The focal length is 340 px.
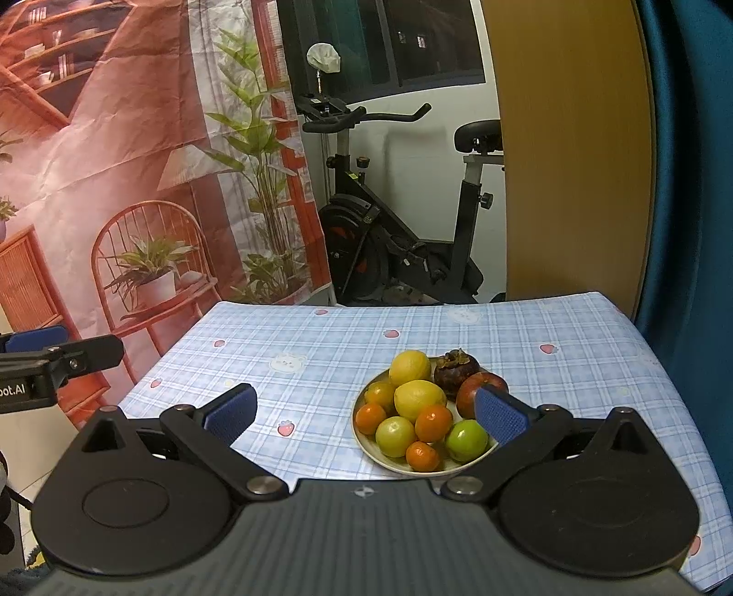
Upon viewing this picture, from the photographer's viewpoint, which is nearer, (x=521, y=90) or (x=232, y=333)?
(x=521, y=90)

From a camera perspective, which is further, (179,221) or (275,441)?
(179,221)

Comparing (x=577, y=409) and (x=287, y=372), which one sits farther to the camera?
(x=287, y=372)

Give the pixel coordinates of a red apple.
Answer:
(474, 388)

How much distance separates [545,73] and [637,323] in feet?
1.712

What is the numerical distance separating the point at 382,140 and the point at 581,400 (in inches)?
55.30

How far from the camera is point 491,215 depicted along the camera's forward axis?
1286mm

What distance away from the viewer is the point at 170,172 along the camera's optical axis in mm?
899

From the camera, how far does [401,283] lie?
1453 mm

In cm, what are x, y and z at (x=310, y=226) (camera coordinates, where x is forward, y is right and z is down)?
(136.6, -21.6, -31.8)

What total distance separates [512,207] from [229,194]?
902 millimetres

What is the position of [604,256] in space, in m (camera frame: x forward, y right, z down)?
(0.543, 0.468, -0.093)

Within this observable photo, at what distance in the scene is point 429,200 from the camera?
1.450 m

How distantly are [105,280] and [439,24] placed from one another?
5.215 feet

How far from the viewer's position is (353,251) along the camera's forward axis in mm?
1457

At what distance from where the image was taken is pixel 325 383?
50.6 centimetres

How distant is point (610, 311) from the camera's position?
1.707 ft

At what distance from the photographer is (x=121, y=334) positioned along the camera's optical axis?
2.928 feet

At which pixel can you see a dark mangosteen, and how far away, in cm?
(454, 367), 40.7 cm
